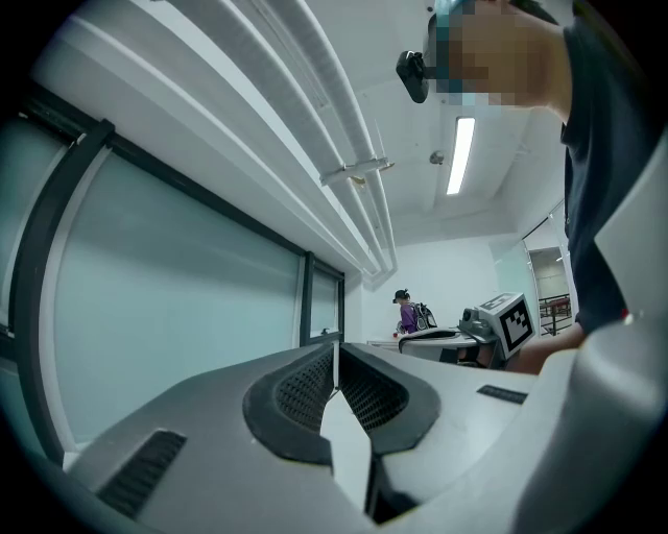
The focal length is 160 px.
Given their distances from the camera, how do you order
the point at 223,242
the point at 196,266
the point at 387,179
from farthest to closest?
the point at 387,179, the point at 223,242, the point at 196,266

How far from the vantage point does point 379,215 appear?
4.436ft

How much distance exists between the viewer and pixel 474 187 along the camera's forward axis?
2340 mm

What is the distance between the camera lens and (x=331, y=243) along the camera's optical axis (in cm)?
147.8

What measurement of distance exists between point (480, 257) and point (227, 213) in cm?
380.1

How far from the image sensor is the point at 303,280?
1.52 m

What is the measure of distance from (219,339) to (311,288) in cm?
91.5

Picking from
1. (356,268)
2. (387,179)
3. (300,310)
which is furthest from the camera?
(387,179)

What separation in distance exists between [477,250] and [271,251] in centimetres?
350.5

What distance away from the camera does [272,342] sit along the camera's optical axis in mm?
1126

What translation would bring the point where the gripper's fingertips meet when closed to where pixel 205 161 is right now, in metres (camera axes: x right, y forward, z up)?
(-0.612, 0.410, 0.543)

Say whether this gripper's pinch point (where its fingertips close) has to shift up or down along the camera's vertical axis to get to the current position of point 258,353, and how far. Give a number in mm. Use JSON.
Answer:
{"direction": "down", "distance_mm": 575}

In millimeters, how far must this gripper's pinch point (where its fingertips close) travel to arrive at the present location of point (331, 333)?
1979

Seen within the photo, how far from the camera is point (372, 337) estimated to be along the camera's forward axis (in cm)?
267.1

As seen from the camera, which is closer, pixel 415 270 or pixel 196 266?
pixel 196 266

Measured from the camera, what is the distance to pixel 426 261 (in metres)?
2.83

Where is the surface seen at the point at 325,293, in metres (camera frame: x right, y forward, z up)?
(-0.133, 1.988, -0.348)

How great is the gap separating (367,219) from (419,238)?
2091mm

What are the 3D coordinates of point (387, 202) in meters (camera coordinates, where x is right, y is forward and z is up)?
(1.088, 3.057, 1.331)

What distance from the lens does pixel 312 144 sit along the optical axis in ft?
2.32

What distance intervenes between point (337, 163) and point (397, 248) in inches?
104.38

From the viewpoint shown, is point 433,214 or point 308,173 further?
point 433,214

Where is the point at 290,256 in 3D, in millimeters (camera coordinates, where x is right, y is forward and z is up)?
(-427, 1464, 100)

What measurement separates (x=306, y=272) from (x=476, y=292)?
296.2cm

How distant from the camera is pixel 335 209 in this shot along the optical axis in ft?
4.36

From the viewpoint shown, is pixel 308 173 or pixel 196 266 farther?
pixel 308 173

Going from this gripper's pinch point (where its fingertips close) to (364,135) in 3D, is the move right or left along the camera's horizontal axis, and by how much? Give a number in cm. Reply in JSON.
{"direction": "right", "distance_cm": 14.2}
